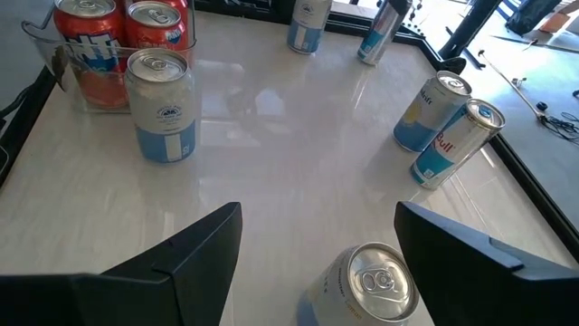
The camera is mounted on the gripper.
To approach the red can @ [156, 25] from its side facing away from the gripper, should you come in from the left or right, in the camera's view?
left
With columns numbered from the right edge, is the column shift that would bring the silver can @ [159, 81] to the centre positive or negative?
negative
